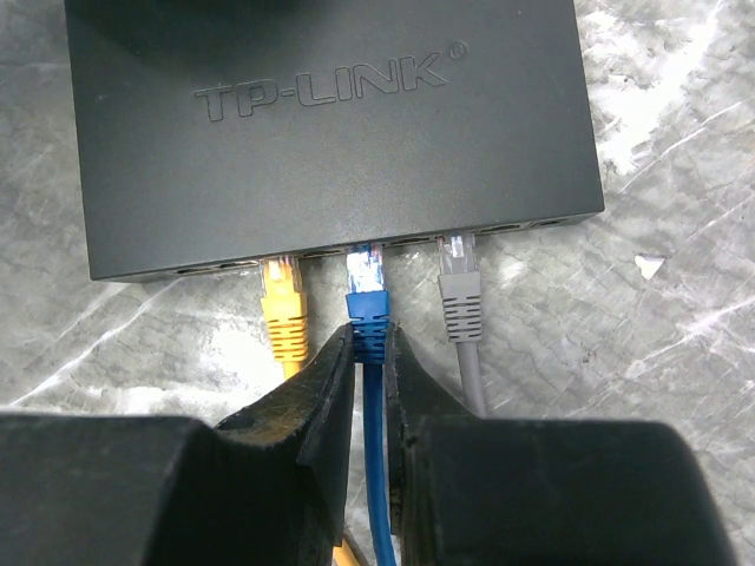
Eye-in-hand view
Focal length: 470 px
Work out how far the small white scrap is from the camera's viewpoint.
Estimated at 15.7 centimetres.

